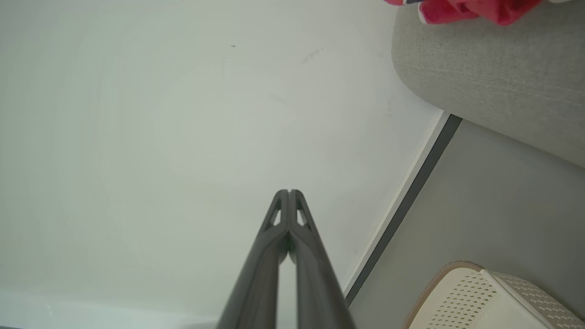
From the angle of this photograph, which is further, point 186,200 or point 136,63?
point 186,200

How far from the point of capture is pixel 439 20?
0.209 m

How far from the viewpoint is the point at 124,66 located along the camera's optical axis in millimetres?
469

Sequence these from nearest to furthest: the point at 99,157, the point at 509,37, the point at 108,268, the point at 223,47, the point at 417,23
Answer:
1. the point at 509,37
2. the point at 417,23
3. the point at 223,47
4. the point at 99,157
5. the point at 108,268

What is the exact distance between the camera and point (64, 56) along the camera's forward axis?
0.450 m

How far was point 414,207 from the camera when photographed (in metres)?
0.695

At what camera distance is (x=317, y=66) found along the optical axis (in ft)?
1.605

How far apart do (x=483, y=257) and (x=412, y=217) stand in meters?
0.243

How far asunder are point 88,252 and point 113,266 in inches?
3.44

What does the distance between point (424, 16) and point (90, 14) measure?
0.598 meters

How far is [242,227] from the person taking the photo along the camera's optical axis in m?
0.697

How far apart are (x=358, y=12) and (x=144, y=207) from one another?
0.731 m

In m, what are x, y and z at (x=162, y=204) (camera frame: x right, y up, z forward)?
(-0.375, -0.061, 0.642)

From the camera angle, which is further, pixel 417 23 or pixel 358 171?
pixel 358 171

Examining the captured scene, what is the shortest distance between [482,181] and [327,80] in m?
0.426

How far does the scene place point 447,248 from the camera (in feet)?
1.835

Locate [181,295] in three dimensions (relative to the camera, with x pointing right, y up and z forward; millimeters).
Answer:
(-417, -427, 838)

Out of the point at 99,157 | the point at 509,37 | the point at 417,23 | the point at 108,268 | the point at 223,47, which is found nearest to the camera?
the point at 509,37

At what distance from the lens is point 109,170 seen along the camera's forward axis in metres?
0.584

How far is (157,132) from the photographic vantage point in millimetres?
543

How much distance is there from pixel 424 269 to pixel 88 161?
0.953 metres

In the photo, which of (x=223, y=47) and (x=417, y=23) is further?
(x=223, y=47)

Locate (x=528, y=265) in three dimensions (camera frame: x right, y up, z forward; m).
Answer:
(0.432, -0.150, 0.382)
